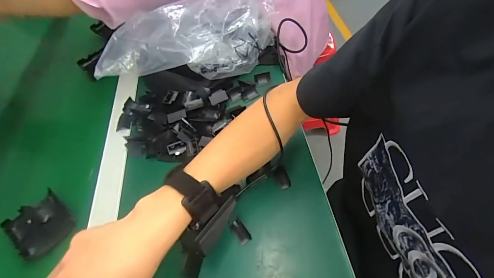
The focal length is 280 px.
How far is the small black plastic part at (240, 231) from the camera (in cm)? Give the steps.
Endpoints: (233, 220), (247, 242)
Actual size ≈ 3.5 cm
Size in the image = sqrt((247 - 233)^2 + (242 - 220)^2) = 26 px
Distance from the camera = focal length * actual size / size in the image = 280 * 3.5 / 26 = 37.7 cm
